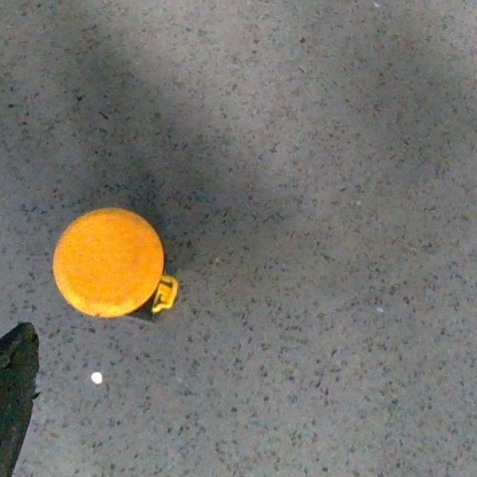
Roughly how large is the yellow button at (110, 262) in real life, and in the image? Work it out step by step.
Real size ≈ 3.8 cm
Endpoints: (54, 262), (164, 262)
Apparent size = 164 − 54 = 110 px
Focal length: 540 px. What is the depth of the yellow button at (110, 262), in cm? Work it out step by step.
Depth = focal length × real size / apparent size = 540 × 3.8 / 110 = 18.7 cm
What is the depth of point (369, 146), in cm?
28.3
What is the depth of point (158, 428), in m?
0.240
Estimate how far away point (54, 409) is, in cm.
24.0
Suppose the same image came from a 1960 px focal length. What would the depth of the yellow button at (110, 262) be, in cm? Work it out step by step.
Depth = focal length × real size / apparent size = 1960 × 3.8 / 110 = 67.7 cm
